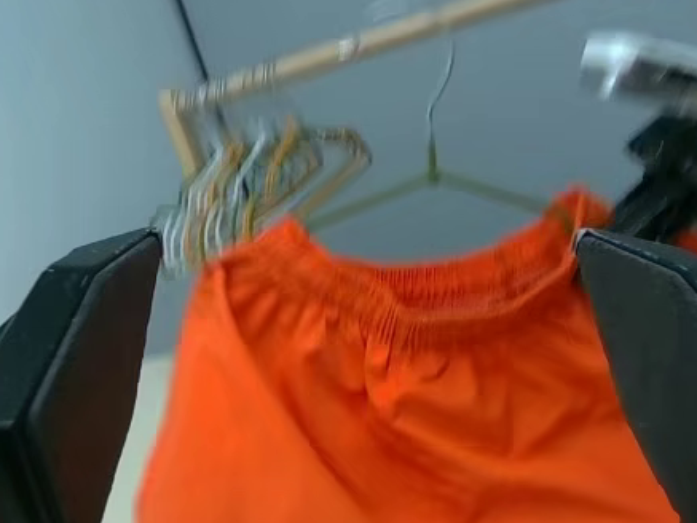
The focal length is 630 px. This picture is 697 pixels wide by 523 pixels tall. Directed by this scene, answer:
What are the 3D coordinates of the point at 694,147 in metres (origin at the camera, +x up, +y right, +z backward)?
(0.055, 0.164, -0.305)

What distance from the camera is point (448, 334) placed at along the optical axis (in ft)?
1.013

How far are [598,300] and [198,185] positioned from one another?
2.032ft

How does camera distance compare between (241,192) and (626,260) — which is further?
(241,192)

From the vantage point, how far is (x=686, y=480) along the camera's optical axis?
8.5cm

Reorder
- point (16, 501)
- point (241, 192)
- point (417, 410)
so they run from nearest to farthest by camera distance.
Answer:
1. point (16, 501)
2. point (417, 410)
3. point (241, 192)

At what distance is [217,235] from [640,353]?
56.9 cm

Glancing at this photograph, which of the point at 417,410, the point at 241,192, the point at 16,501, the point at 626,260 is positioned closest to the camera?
the point at 16,501

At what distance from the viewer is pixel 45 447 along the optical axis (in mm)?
65

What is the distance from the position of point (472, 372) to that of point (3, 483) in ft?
0.872

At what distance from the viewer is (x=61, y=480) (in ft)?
0.227

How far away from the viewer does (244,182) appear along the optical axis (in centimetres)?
68.1

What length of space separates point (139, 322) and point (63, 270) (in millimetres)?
18

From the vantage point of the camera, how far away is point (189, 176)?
70.6 centimetres

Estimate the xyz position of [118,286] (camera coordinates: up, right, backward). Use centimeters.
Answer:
(-0.3, -3.1, -8.3)

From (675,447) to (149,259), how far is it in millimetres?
79

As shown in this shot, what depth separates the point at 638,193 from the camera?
1.049ft

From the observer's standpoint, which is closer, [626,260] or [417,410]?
[626,260]

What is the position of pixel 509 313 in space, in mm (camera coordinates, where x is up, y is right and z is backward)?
(-24, 76, -310)

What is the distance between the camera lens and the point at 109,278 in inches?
3.15

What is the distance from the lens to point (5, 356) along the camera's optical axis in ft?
0.220

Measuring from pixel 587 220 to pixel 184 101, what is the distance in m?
0.505
